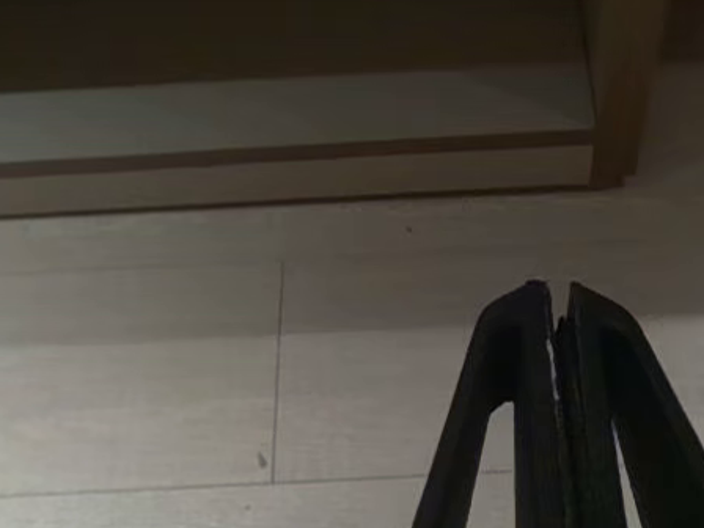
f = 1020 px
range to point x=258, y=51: 0.882 meters.
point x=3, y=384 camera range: 0.824 meters.
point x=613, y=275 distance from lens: 0.795 meters.
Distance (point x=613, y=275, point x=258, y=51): 0.347 meters.
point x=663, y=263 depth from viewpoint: 0.813 meters.
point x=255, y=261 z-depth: 0.860 meters.
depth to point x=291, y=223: 0.876 meters.
